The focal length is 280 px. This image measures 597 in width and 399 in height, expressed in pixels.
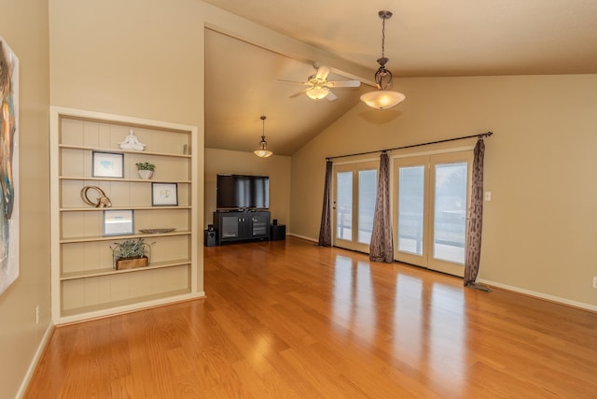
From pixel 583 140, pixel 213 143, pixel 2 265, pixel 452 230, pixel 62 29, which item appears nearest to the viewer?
pixel 2 265

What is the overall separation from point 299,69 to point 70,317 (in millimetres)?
4817

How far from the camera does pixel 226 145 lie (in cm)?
773

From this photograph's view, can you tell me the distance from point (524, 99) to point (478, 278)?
271 cm

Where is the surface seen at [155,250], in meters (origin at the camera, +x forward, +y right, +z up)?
(3.52, -1.79, -0.64)

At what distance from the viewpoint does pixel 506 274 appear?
13.6ft

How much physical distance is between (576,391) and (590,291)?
7.23ft

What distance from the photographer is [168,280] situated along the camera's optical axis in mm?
3578

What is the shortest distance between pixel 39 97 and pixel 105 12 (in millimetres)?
1245

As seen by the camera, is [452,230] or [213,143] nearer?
[452,230]

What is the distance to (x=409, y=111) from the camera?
213 inches

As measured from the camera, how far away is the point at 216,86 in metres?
5.27

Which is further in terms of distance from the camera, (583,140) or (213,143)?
(213,143)

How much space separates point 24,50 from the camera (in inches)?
80.1

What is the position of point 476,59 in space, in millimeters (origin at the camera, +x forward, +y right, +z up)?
(3639, 2291, 1804)

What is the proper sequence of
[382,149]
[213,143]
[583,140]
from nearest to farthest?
[583,140] → [382,149] → [213,143]

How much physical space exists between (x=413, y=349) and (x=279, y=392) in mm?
1280

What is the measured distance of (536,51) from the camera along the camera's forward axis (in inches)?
121

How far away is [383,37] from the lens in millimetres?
3432

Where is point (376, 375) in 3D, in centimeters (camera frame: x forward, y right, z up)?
(212, 58, -132)

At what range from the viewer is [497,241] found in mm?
4242

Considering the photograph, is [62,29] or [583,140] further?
[583,140]

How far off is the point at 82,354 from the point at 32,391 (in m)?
0.45
